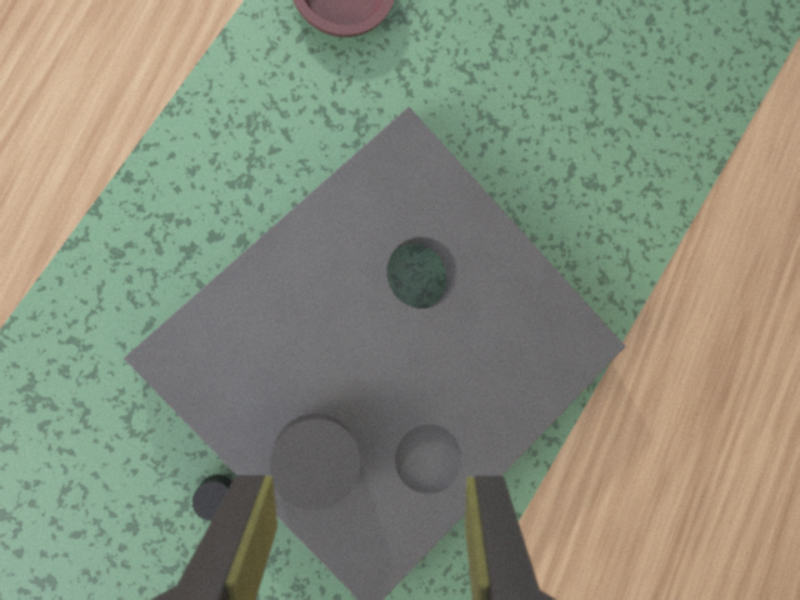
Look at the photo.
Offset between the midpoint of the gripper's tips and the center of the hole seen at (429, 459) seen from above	5 cm
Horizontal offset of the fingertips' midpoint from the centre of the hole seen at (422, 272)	8 cm
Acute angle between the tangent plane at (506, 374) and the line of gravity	90 degrees
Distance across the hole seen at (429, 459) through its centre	3 cm
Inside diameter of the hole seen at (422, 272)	3 cm
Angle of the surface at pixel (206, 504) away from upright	90 degrees
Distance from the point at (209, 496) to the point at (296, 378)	7 cm
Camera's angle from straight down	10 degrees
